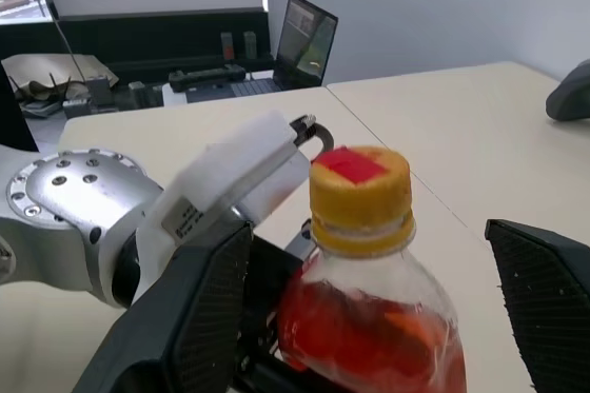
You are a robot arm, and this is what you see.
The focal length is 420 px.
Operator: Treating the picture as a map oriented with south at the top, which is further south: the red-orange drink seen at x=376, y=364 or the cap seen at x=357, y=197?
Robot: The cap.
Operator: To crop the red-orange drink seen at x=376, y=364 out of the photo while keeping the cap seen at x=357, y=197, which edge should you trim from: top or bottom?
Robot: Bottom.
